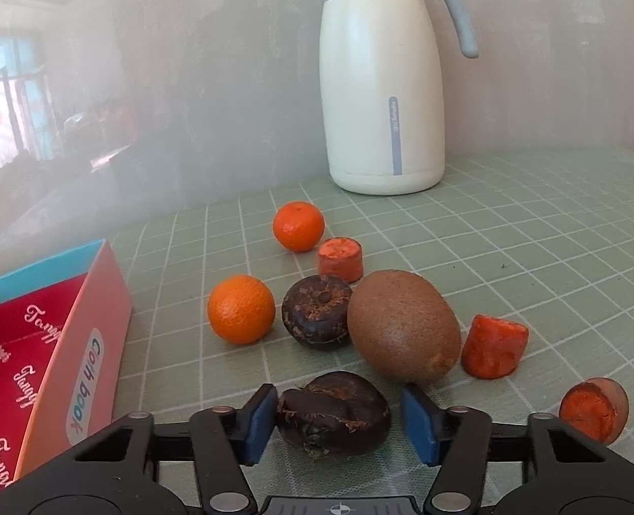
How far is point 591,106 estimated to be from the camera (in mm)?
500

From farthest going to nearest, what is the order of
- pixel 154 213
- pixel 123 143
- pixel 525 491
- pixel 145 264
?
pixel 154 213 → pixel 123 143 → pixel 145 264 → pixel 525 491

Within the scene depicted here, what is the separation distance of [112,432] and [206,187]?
0.415m

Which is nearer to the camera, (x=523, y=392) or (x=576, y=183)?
(x=523, y=392)

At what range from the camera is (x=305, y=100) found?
439 mm

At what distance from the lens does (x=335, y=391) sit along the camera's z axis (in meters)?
0.127

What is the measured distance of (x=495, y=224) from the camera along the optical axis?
302 mm

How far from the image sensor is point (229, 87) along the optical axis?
41.4cm

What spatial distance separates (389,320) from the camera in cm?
15.0

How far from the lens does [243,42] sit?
39.2cm

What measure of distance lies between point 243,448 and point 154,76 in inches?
17.24

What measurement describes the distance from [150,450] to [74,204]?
462mm

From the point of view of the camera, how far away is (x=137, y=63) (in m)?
0.374

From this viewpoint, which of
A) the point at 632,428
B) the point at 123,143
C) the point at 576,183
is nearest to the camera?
the point at 632,428

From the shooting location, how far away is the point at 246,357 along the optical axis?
203 millimetres

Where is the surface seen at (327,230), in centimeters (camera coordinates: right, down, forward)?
(0.9, -2.3, 32.8)

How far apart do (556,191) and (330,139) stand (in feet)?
0.838

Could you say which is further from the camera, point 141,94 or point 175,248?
point 141,94

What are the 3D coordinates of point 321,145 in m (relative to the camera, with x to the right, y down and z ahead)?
(0.005, -0.143, 0.467)

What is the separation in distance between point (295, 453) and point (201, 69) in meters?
0.419

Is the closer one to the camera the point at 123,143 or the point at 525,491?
the point at 525,491

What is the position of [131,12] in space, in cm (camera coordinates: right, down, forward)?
(-22.4, -30.0, 34.2)

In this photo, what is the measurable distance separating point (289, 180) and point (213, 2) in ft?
0.829
